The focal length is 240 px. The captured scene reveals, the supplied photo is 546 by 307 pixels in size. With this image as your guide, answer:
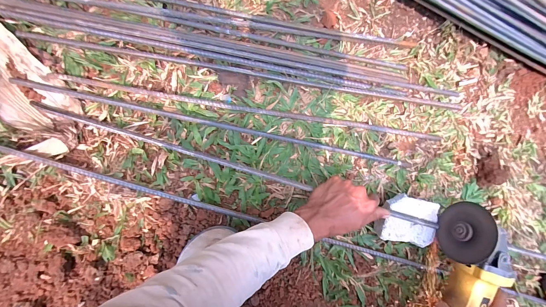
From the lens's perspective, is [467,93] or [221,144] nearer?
[221,144]

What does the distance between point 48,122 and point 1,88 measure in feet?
0.285

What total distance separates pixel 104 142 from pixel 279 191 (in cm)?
31.2

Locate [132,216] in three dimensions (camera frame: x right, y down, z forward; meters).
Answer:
(-0.245, 0.111, 0.420)

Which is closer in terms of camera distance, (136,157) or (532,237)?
(136,157)

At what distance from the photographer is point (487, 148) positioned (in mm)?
490

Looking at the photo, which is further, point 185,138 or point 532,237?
point 532,237

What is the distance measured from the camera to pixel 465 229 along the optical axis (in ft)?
1.217

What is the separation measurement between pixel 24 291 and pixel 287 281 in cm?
46.1

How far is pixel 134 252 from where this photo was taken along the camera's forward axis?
41.0cm

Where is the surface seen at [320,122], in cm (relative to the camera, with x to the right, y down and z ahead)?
(8.9, -5.8, 45.6)

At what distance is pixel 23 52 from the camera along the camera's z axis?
394 millimetres

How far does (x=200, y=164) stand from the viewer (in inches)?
17.08

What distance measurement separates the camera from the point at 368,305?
47.7 centimetres

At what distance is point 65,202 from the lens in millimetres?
411

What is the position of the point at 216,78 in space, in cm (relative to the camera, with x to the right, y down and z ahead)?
(-10.7, -14.1, 45.2)

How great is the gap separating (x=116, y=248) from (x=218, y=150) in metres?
0.242

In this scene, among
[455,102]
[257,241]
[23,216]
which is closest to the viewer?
[257,241]

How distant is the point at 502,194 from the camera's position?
19.06 inches

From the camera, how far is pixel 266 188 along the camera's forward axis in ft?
1.468

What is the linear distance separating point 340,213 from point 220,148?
0.772 ft

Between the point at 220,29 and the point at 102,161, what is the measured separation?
30.7 centimetres

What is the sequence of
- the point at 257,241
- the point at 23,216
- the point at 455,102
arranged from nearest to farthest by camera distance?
the point at 257,241 → the point at 23,216 → the point at 455,102
